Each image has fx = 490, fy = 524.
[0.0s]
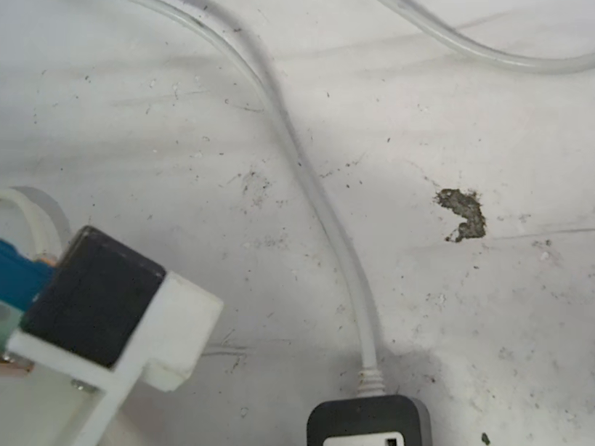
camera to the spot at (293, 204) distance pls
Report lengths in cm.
approximately 28.4 cm
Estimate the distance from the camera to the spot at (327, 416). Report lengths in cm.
approximately 20.5 cm
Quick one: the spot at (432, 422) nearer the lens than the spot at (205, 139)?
yep
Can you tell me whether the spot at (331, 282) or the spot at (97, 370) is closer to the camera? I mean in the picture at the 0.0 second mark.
the spot at (97, 370)
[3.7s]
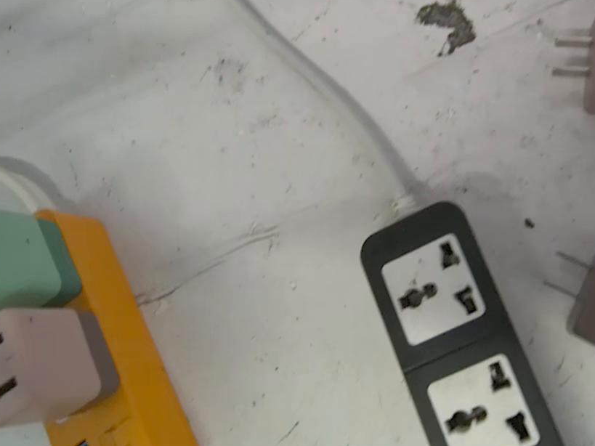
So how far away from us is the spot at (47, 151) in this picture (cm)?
approximately 33.3 cm
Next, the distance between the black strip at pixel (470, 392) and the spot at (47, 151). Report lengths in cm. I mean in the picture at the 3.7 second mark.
approximately 28.1 cm
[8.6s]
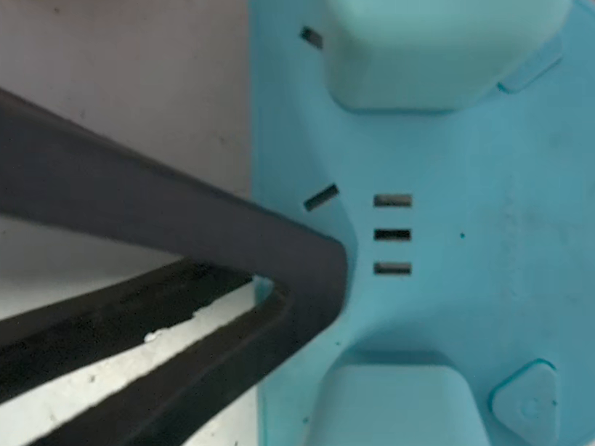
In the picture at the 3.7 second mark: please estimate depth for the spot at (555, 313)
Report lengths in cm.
approximately 20.1 cm
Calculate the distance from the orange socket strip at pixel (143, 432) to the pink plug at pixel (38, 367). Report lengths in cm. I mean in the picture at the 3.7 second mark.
approximately 5.4 cm
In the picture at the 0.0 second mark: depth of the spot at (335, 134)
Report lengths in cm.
approximately 29.0 cm
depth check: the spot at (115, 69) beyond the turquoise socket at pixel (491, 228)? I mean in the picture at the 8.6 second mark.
yep
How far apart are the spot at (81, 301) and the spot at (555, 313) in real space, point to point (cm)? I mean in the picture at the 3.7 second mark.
approximately 22.4 cm
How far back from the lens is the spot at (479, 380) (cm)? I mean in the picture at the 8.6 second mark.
approximately 9.3 cm
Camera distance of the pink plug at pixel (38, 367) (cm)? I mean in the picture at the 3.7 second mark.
approximately 21.4 cm
